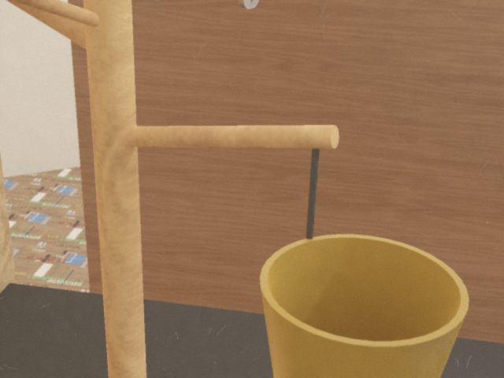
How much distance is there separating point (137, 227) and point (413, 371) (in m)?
0.165

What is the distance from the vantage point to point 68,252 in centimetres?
258.5

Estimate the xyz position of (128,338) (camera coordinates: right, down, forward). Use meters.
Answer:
(-0.067, 0.081, 0.384)

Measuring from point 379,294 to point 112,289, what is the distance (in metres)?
0.140

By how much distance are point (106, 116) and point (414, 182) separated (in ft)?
1.666

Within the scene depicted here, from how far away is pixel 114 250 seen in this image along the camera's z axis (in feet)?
1.184

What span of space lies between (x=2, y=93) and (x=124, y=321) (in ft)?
9.455

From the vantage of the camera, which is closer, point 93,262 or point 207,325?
point 207,325

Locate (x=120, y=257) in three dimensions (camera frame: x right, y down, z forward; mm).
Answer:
(-67, 35, 363)

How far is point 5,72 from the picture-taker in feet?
9.872

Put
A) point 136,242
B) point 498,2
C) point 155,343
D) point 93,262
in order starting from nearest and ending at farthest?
point 136,242
point 155,343
point 498,2
point 93,262

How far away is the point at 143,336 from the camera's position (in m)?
0.393

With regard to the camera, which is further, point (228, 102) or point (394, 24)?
point (228, 102)

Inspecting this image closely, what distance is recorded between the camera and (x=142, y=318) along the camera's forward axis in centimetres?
38.7

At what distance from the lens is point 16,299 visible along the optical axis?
2.038ft

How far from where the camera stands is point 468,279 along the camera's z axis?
0.811m

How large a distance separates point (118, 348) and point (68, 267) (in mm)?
2188

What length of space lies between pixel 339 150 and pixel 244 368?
0.310 meters

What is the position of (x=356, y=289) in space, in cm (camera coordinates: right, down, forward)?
(4.8, 4.6, 32.6)

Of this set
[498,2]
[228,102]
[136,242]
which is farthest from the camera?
[228,102]

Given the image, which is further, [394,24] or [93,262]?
[93,262]

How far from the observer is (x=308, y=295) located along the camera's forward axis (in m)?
0.321

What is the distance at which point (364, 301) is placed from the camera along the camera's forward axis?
326 millimetres
